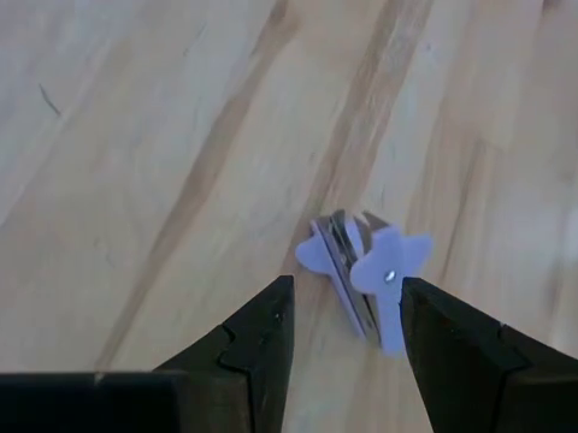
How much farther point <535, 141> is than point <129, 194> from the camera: 6 cm.
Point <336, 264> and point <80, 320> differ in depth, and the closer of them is point <80, 320>.
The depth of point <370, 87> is 18 cm.
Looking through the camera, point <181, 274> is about 14 cm away.
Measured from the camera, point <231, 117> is 16 cm away.
